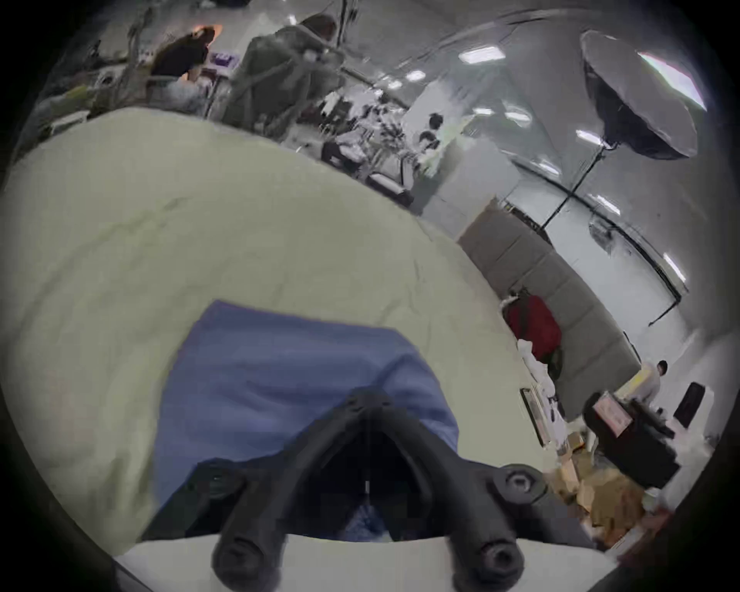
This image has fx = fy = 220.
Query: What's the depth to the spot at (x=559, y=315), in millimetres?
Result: 655 millimetres
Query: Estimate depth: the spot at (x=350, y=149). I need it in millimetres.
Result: 3087 millimetres
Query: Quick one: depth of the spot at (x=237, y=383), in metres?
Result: 0.138 metres
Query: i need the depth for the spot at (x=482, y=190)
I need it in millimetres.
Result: 2804 millimetres
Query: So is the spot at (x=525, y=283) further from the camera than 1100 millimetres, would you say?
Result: no
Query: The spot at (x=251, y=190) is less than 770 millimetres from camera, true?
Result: yes
